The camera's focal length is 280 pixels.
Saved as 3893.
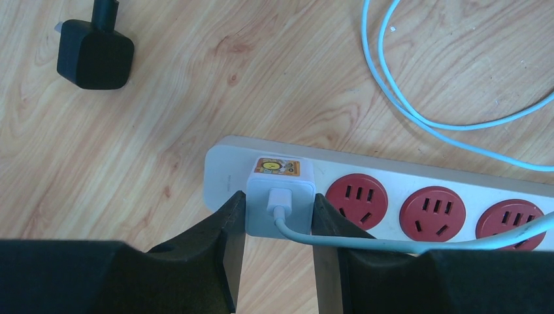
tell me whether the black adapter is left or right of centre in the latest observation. left
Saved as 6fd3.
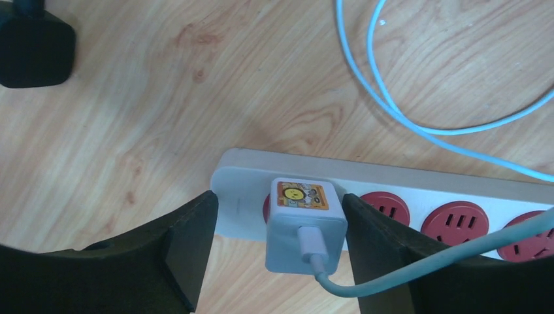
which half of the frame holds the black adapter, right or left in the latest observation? left
